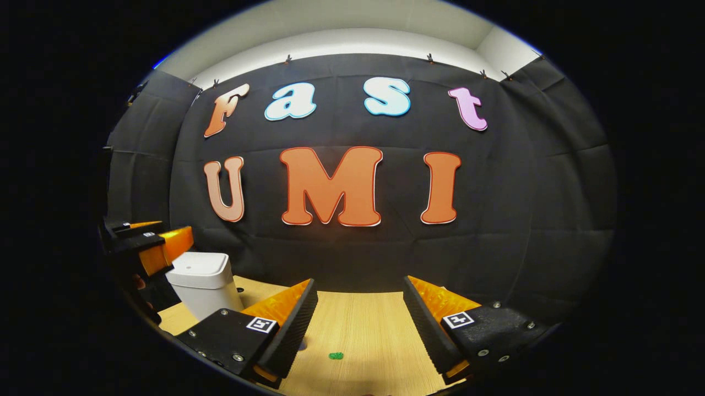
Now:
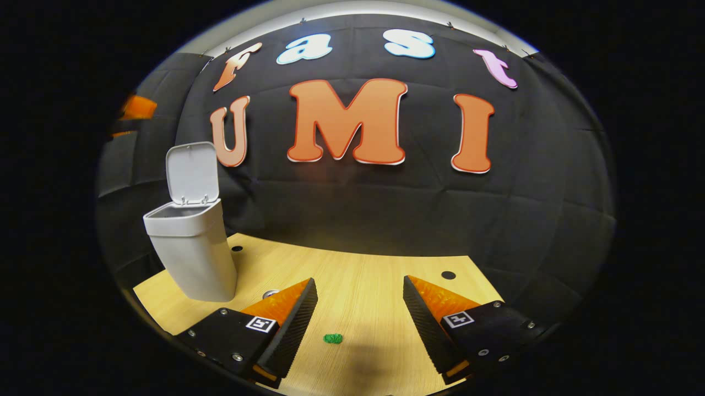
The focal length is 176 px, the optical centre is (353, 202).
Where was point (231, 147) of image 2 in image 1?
[228, 204]
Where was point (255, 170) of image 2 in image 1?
[253, 227]
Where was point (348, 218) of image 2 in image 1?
[337, 267]
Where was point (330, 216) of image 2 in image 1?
[322, 266]
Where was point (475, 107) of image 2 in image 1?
[442, 164]
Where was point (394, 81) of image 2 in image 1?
[371, 149]
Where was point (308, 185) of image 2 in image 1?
[301, 242]
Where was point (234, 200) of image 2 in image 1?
[233, 249]
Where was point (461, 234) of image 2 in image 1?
[434, 271]
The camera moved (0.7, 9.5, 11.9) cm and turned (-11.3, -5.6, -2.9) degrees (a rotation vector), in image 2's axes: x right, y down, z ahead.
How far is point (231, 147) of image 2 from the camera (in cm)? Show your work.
In image 1: (228, 204)
Lens distortion: too large to triangulate
Depth by eye ≈ 54.5 cm
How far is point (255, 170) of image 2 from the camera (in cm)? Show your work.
In image 1: (253, 227)
Lens distortion: too large to triangulate
Depth by eye ≈ 56.2 cm
